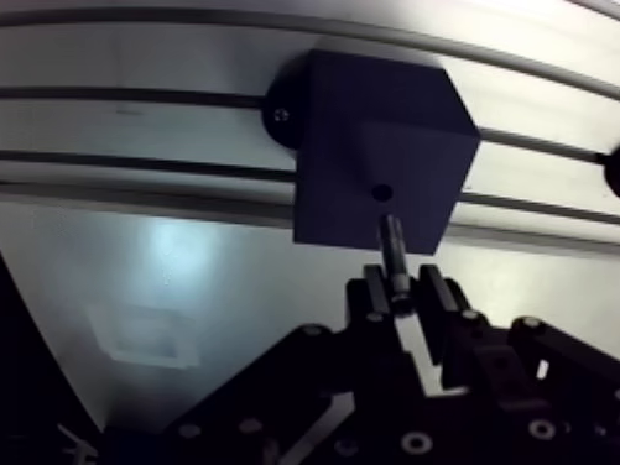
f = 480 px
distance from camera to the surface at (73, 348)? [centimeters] 42.2 cm
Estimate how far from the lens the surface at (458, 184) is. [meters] 0.209 m
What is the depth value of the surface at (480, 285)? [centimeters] 34.9 cm
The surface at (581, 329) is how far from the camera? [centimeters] 39.6 cm
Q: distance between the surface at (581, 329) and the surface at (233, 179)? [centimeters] 34.8 cm
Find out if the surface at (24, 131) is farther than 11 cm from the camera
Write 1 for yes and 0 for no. 1
